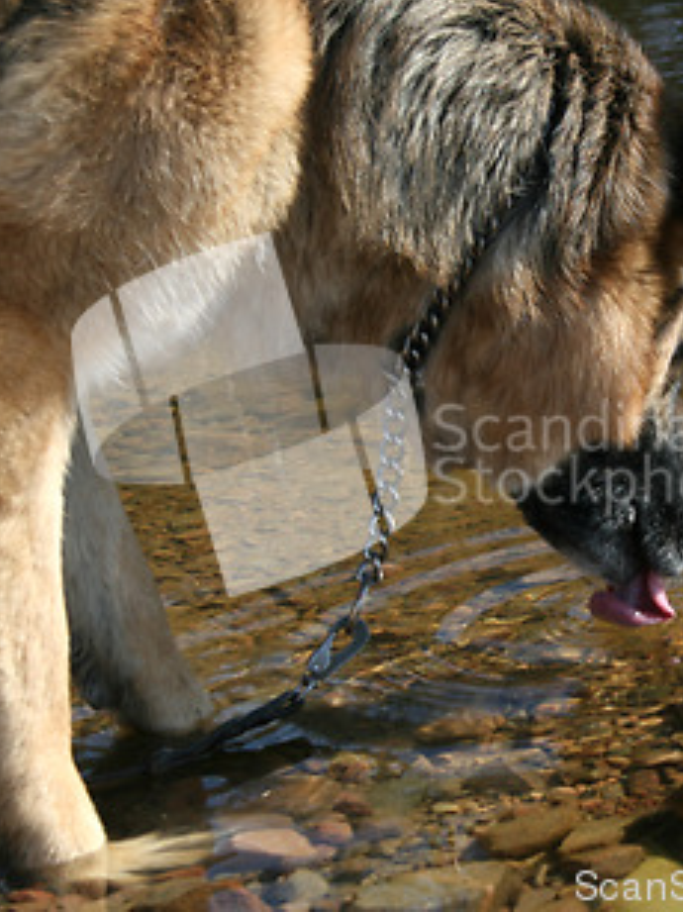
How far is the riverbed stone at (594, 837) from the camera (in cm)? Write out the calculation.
Edge pixels: (559, 844), (628, 826)
Actual size ~ 13.7 cm
Size in the image = sqrt((628 - 559)**2 + (844 - 826)**2) = 71 px
Focal length ~ 1540 px
Depth = focal length * actual size / size in the image = 1540 * 13.7 / 71 = 297.2 cm
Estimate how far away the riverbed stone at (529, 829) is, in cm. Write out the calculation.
Edge pixels: (479, 848), (580, 814)
Actual size ~ 20.7 cm
Size in the image = sqrt((580 - 479)**2 + (848 - 814)**2) = 107 px
Depth = focal length * actual size / size in the image = 1540 * 20.7 / 107 = 297.9 cm
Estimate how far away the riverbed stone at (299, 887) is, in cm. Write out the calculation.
Edge pixels: (264, 889), (329, 889)
Actual size ~ 12.3 cm
Size in the image = 329 - 264 = 65 px
Depth = focal length * actual size / size in the image = 1540 * 12.3 / 65 = 291.4 cm
